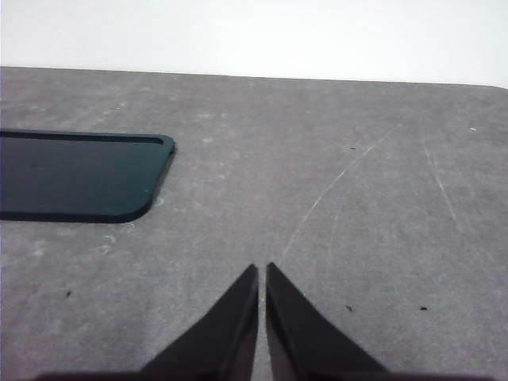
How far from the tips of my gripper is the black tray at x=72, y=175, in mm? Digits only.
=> 321
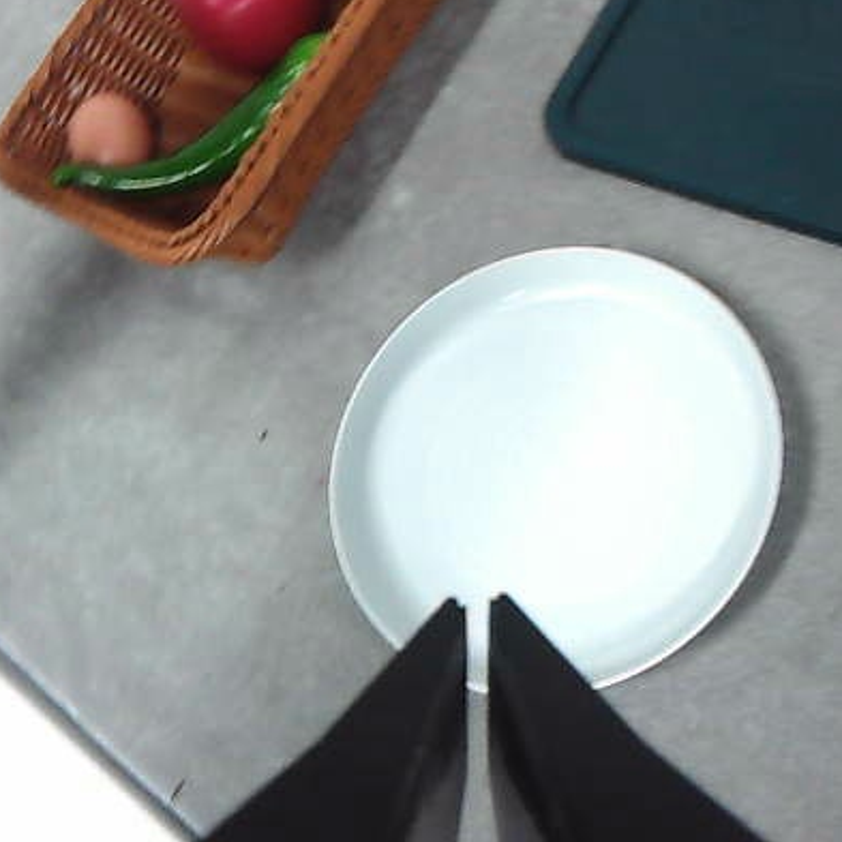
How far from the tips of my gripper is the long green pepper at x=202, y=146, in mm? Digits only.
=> 404
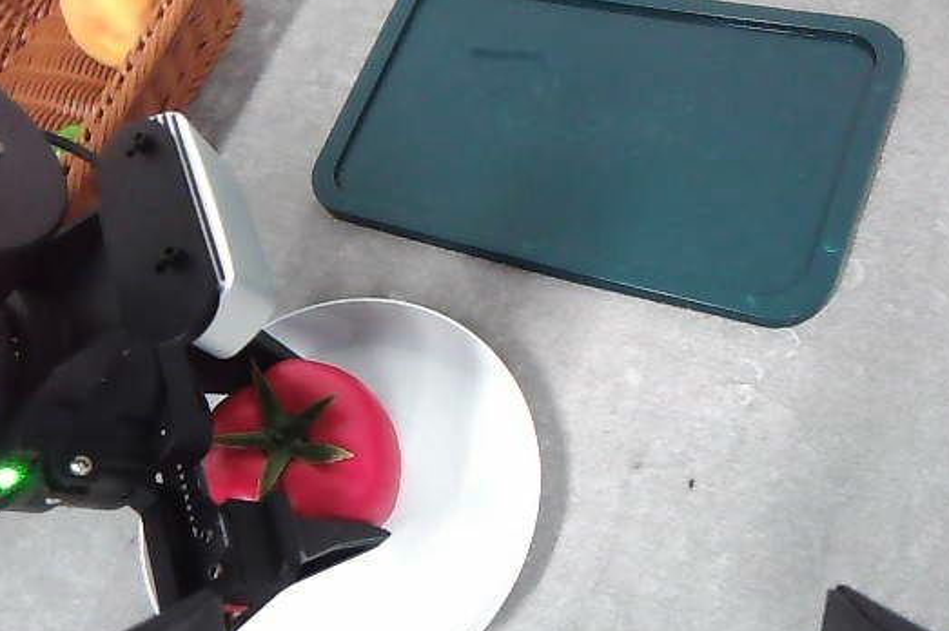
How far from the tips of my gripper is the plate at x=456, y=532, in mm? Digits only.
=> 238
